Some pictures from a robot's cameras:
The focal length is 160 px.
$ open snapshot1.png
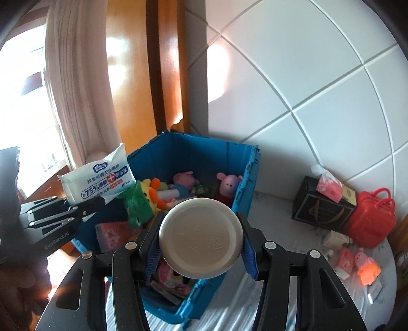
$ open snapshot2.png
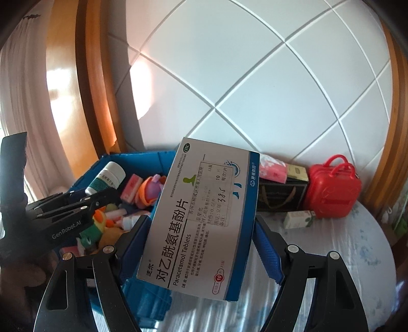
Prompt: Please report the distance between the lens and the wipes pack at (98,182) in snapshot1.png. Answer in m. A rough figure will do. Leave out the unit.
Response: 0.17

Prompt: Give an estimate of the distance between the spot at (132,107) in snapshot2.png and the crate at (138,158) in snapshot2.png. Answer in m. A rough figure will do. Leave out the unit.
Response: 0.25

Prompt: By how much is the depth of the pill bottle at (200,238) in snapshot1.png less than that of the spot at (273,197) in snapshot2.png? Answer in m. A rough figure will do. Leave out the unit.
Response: 0.53

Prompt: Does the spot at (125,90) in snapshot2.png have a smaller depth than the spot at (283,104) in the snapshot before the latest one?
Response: nope

